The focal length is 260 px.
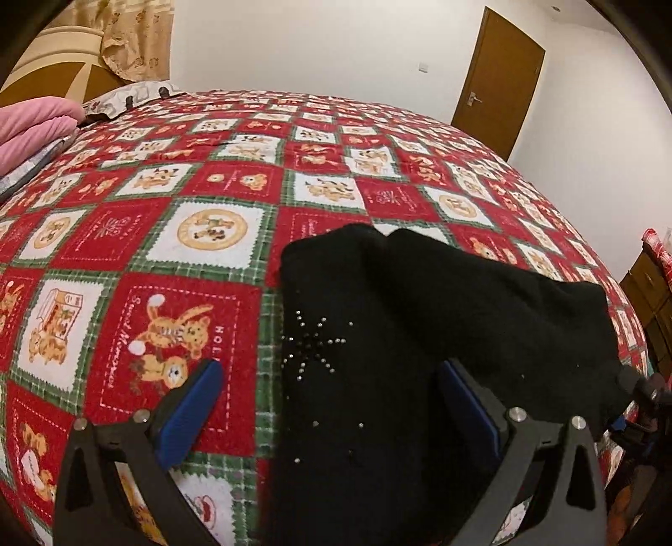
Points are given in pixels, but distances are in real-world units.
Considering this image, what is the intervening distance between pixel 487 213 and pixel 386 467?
1.093 ft

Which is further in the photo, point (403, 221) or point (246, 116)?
point (246, 116)

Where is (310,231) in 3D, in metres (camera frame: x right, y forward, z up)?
(-0.014, 0.196, 0.043)

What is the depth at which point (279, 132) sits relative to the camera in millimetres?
387

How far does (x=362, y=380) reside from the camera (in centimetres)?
10.0

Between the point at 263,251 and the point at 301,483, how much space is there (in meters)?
0.139

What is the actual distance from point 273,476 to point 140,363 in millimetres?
83

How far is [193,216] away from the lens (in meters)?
0.177

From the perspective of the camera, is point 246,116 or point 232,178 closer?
point 232,178

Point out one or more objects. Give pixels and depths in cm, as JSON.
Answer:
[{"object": "black pants", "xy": [420, 336], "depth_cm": 11.2}, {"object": "quilt", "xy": [168, 235], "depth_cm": 15.8}]

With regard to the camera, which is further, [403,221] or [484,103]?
[484,103]

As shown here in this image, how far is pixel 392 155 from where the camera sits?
1.268 ft

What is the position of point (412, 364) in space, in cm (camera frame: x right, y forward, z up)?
(3.7, 10.6, -3.4)

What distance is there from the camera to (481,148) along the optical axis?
72.8cm

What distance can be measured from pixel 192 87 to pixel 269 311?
93.76 inches

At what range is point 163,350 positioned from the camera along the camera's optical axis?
106 mm

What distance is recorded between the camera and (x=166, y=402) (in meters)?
0.069

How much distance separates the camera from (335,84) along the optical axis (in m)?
1.636
